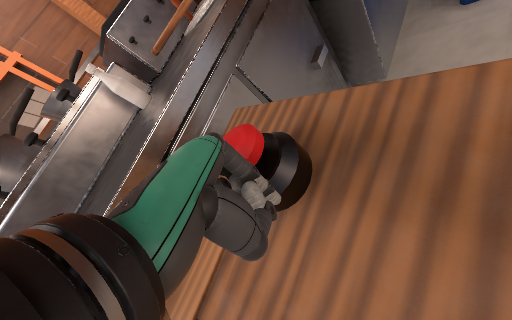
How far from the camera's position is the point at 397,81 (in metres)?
0.219

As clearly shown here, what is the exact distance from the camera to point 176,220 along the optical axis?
7.6 cm

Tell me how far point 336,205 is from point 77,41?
10.326ft

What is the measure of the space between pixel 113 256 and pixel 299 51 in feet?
2.960

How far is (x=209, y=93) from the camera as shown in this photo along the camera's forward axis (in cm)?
55.5

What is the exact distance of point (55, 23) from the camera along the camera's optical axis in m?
1.992

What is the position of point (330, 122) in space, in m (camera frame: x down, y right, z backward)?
(-0.051, 0.102, -0.258)

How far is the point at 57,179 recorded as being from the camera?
24.35 inches

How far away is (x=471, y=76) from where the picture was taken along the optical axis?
0.174 meters

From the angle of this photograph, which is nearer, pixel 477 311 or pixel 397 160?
pixel 477 311

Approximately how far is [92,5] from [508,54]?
353.0cm

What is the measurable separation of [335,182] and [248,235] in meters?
0.147

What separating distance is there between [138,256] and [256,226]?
2.52 inches

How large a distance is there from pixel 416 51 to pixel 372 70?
0.350m

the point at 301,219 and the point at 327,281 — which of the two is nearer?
the point at 327,281

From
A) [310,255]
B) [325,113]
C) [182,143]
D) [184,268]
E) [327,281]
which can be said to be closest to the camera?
[184,268]

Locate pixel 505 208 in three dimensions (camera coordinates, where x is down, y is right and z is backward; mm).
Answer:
(33, 171, -129)

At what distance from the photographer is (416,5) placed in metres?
1.264

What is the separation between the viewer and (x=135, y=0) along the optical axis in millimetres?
739

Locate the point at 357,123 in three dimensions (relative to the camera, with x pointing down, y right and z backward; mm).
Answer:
(-45, 124, -230)

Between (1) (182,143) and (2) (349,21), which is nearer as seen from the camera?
(1) (182,143)

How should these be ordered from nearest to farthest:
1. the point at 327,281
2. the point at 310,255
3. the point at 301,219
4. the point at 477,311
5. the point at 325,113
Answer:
1. the point at 477,311
2. the point at 327,281
3. the point at 310,255
4. the point at 301,219
5. the point at 325,113

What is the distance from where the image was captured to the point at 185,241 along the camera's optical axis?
0.075 m
